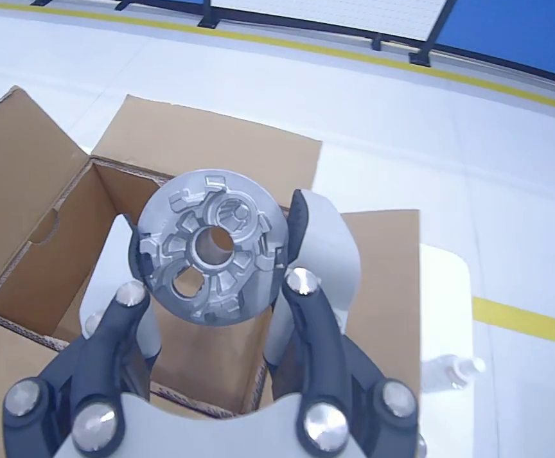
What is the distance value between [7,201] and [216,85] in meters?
1.655

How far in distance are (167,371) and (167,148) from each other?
0.985 feet

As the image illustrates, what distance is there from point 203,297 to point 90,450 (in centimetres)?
6.6

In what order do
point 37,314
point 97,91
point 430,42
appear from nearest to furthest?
point 37,314 → point 97,91 → point 430,42

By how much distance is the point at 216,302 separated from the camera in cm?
11.7

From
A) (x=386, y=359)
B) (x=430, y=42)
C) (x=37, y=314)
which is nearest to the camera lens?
(x=386, y=359)

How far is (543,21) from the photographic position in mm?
1917

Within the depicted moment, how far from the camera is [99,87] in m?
1.585

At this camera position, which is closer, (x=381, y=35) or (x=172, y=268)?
(x=172, y=268)

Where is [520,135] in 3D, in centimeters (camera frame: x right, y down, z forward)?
(141.3, -53.3, 193.8)

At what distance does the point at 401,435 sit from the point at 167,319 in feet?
1.414

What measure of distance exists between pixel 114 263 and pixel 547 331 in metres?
1.621

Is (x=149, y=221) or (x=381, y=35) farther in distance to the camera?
(x=381, y=35)

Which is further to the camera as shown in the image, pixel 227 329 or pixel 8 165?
pixel 227 329

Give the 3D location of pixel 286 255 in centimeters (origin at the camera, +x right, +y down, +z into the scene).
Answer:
(0.2, 1.1, 11.6)

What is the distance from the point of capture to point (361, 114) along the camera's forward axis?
1.813 metres

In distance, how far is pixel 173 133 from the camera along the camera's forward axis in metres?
0.411

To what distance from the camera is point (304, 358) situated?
78 millimetres

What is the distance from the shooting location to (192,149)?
0.403m

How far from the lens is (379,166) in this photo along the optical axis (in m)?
1.612

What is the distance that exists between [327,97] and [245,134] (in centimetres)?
159.4

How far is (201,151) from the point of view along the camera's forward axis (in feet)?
1.324

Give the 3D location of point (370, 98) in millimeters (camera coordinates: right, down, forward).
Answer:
(551, -763, 1903)
